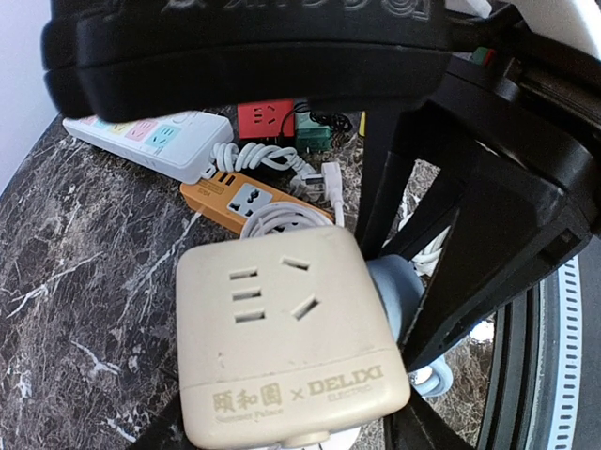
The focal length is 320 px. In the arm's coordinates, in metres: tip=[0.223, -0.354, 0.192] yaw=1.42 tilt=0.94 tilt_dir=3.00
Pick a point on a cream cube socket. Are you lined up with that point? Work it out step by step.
Cream cube socket: pixel (288, 355)
Spot straight below the gripper: (300, 396)
Error right in the image ≈ -0.002 m
Error up in the image ≈ 0.010 m
Image right, in the arm's axes = (cos(yaw), sin(yaw)) = (cos(1.42), sin(1.42)) = (0.150, 0.989)
Image up, in the arm's axes = (-sin(yaw), cos(yaw)) = (-0.989, 0.150)
Move = error right · image right + error up · image up = -0.002 · (0.150, 0.989) + 0.010 · (-0.989, 0.150) = (-0.010, 0.000) m
New position = tip + move = (0.223, -0.354) + (-0.010, 0.000) = (0.213, -0.354) m
Distance to move = √((-0.010)² + 0.000²) = 0.010 m
Lined up (within 0.02 m)? 0.010 < 0.02, so yes
